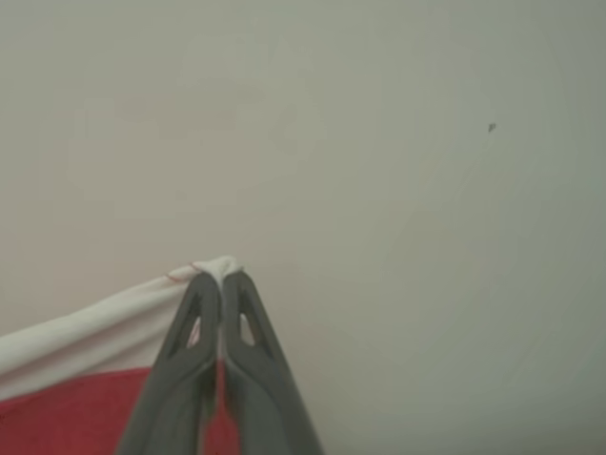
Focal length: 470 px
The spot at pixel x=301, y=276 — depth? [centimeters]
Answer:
roughly 37 cm
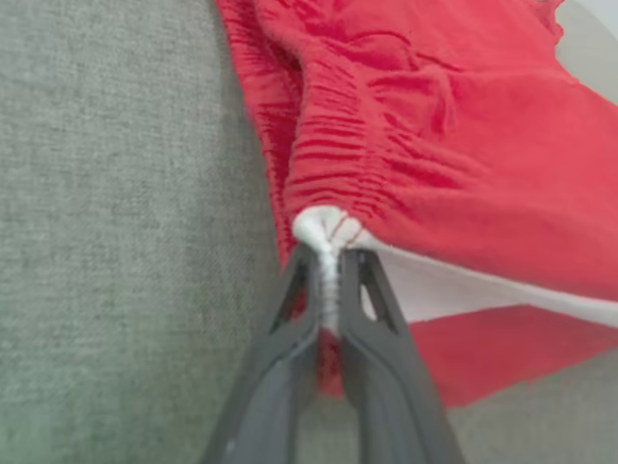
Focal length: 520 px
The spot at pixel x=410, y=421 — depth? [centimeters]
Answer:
roughly 7 cm
